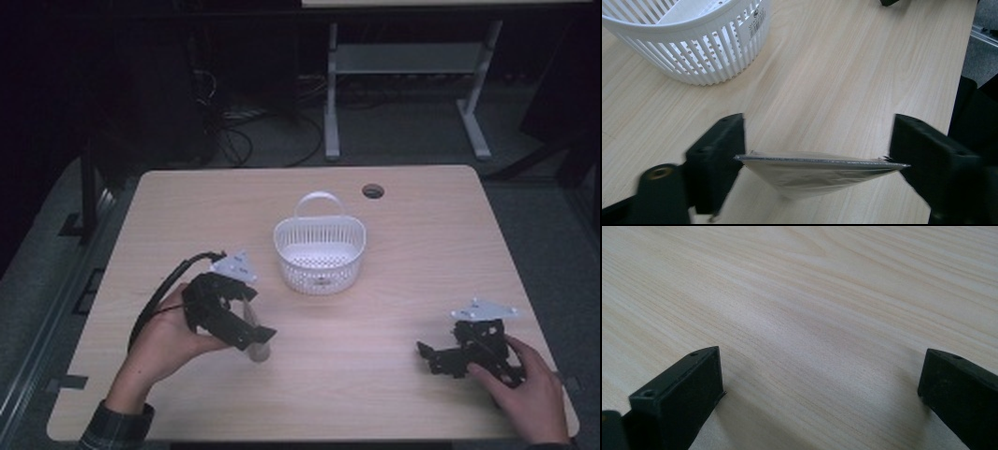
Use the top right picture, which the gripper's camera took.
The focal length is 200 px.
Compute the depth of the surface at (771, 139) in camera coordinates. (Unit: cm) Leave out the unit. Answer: 21.6
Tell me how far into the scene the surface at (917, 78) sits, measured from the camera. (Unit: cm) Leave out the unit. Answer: 25.7
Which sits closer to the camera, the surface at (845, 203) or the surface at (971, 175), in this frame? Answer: surface at (971, 175)
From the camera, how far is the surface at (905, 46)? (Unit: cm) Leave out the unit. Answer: 27.2
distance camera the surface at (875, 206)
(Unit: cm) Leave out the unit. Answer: 20.2
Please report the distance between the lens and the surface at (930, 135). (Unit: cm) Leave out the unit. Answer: 7.5
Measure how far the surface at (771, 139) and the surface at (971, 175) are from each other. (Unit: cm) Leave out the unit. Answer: 17.5
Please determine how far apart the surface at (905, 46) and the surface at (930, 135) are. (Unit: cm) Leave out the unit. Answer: 24.0
